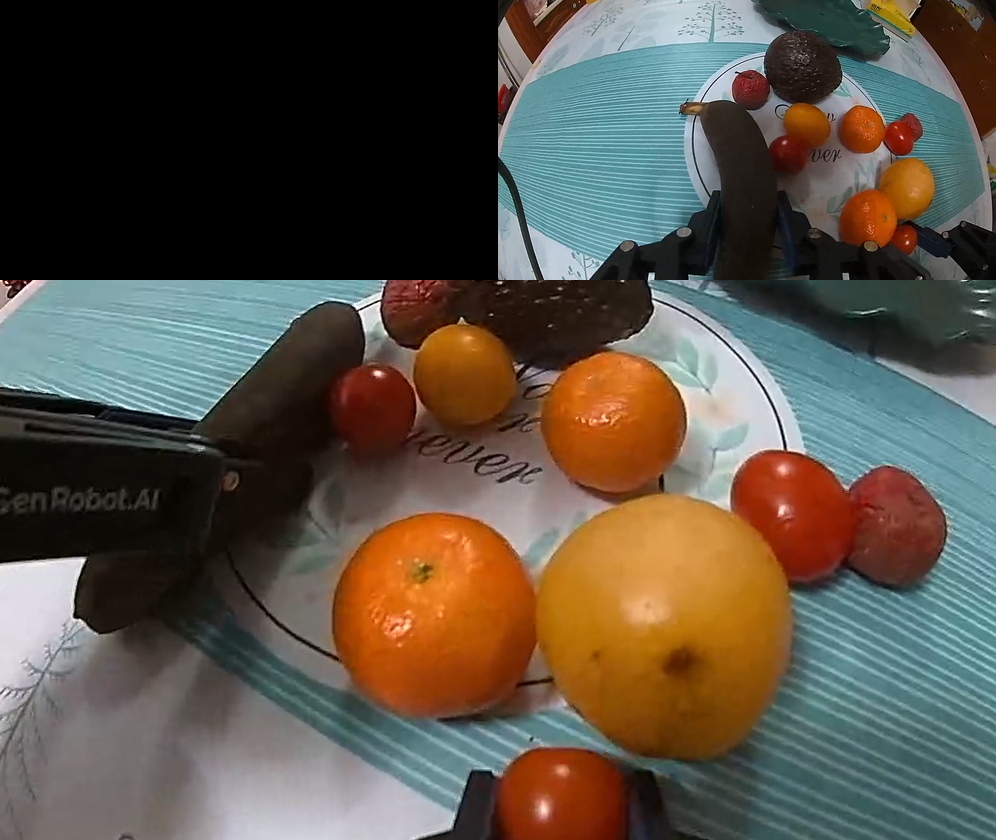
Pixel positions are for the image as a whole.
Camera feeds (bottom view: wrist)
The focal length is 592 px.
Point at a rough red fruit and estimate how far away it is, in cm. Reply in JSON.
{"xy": [897, 539], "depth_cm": 13.7}
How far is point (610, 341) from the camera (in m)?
0.18
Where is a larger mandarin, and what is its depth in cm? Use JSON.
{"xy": [434, 616], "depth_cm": 11.2}
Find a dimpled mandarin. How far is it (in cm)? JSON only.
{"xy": [614, 422], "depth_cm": 14.3}
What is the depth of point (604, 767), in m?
0.11
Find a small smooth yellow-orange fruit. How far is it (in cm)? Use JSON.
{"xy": [464, 373], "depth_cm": 15.9}
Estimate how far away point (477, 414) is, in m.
0.17
